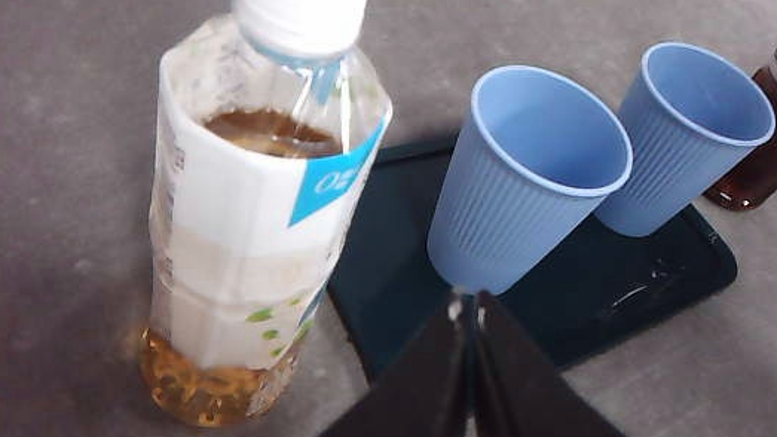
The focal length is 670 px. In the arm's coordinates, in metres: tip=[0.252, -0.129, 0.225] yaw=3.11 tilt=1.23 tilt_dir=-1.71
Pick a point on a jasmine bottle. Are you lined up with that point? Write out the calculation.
Jasmine bottle: pixel (257, 179)
Going straight down, the gripper lands: below the image
Gap right in the image ≈ -0.049 m
Gap up in the image ≈ 0.052 m
Image right, in the arm's axes = (cos(yaw), sin(yaw)) = (cos(3.11), sin(3.11)) = (-1.000, 0.032)
Image up, in the arm's axes = (-sin(yaw), cos(yaw)) = (-0.032, -1.000)
Move = gap right × image right + gap up × image up = -0.049 × (-1.000, 0.032) + 0.052 × (-0.032, -1.000) = (0.047, -0.054) m
Goal = tip + move = (0.252, -0.129) + (0.047, -0.054) = (0.299, -0.183) m
Length of the move = √(0.047² + (-0.054)²) = 0.072 m
Lined up (within 0.02 m)? 0.072 ≥ 0.02, so no
